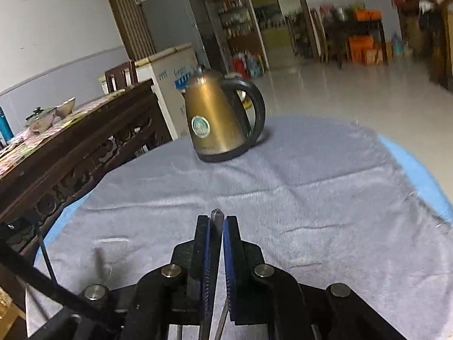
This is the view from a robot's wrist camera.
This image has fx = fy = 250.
1. How much is the width of the kettle at (221, 133)? Tell me briefly.
In reality, the kettle at (221, 133) is 19 cm wide.
2. Estimate the camera's range to the kettle at (221, 133). Use a full sentence.
The kettle at (221, 133) lies at roughly 58 cm from the camera.
3. Where along the depth axis is the grey cloth at (330, 211), counting from the camera? Use a full sentence.
Judging by eye, the grey cloth at (330, 211) is 36 cm from the camera.
